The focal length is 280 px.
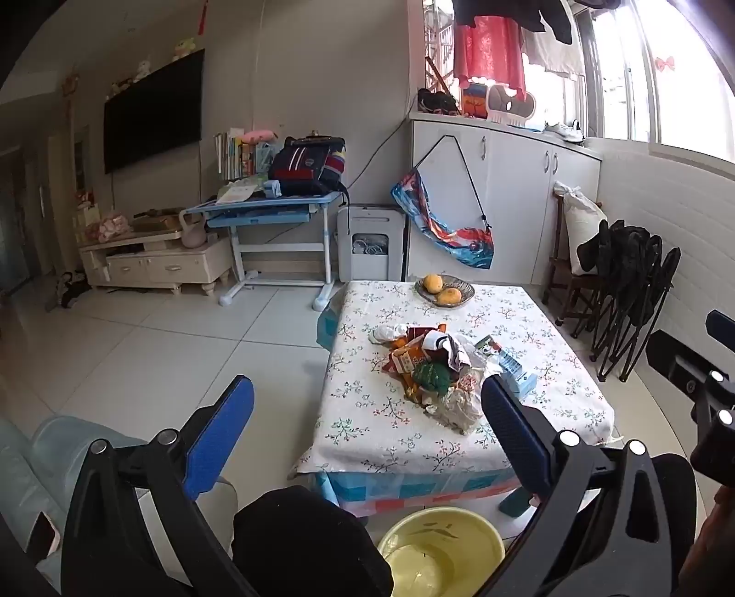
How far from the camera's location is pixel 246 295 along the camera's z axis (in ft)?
5.25

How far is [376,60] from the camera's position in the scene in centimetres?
121.1

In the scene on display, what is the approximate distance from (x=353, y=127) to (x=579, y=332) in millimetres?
1702

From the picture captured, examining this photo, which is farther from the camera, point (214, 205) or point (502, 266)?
point (502, 266)

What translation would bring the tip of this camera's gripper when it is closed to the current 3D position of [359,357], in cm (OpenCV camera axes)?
(-1.1, 7.1, 36.4)

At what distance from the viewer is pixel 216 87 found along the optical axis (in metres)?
1.27

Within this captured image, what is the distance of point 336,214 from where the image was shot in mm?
1501

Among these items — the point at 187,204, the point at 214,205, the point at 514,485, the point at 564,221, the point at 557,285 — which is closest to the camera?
the point at 514,485

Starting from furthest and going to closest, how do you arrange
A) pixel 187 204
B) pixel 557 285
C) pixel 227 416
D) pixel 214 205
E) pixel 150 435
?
pixel 187 204 > pixel 557 285 > pixel 214 205 > pixel 150 435 > pixel 227 416

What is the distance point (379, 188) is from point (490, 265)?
0.79m

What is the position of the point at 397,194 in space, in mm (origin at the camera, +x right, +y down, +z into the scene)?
(156, -515, 1332)

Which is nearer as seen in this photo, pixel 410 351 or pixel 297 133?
pixel 410 351

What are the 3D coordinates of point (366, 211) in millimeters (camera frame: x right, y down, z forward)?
(1, -454, 1428)

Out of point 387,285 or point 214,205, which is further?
point 214,205

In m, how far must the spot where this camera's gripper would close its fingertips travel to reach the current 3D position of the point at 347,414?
0.28

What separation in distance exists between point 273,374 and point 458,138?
4.530 ft

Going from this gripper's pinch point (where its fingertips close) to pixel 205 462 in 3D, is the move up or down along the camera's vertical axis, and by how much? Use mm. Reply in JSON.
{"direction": "down", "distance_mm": 17}

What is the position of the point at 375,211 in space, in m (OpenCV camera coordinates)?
(0.047, -0.449, 1.429)

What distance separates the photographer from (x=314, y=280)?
173.1 centimetres

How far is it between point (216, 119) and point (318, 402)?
5.874 ft

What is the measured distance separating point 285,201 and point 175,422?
0.99 meters

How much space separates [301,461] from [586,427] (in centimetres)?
43.4

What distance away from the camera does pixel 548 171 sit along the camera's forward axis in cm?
121.6

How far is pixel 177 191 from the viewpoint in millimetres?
1627

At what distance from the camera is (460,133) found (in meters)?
1.19

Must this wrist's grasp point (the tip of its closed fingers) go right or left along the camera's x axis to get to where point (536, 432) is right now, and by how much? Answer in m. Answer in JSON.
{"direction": "right", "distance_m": 0.054}

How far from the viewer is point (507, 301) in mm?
674
